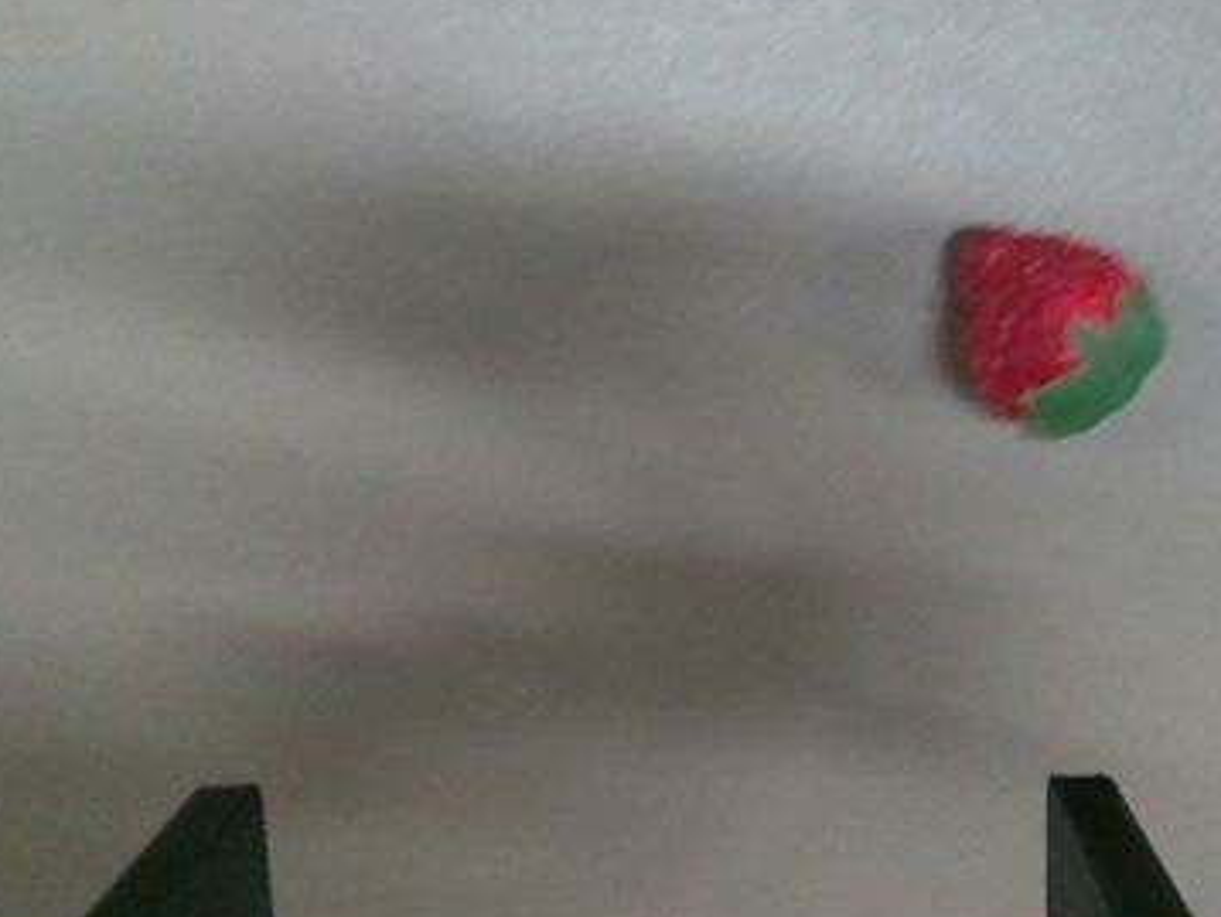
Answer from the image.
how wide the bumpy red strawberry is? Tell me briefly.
Close to 0.034 metres.
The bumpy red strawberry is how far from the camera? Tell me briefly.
Somewhere near 0.212 metres.
